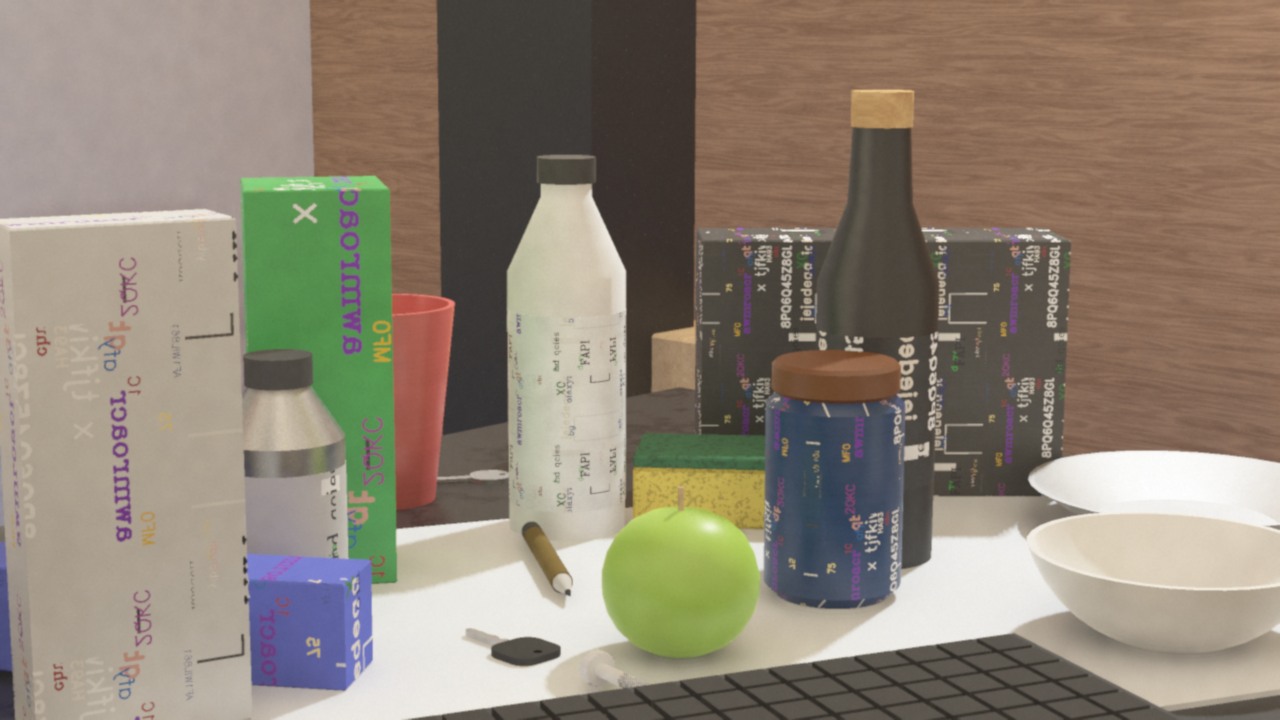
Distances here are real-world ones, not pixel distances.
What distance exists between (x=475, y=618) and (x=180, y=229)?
0.254 m

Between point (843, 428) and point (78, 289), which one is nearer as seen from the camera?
point (78, 289)

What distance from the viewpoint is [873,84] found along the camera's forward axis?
375.5cm

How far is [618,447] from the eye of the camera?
1022 mm

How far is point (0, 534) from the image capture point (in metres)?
1.032

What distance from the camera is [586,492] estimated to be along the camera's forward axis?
1012 mm

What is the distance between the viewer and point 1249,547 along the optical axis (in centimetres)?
89.7

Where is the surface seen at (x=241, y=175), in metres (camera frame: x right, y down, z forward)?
(-0.943, -0.437, 4.662)

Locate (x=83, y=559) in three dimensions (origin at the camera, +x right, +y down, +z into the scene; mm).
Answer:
(-202, 72, 715)

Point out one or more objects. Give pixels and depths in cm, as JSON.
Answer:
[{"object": "bowl", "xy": [1165, 563], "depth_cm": 91.2}, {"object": "bottle", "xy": [567, 363], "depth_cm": 99.8}]

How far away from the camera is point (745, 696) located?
2.414 feet

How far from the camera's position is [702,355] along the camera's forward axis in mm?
1090

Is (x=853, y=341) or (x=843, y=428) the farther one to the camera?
(x=853, y=341)

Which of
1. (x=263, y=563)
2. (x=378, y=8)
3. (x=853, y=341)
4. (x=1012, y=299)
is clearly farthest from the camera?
(x=378, y=8)

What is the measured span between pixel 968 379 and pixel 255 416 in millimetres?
428

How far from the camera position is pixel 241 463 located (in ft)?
2.427

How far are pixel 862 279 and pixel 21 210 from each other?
141.39 inches

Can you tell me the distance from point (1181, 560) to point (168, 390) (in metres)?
0.471
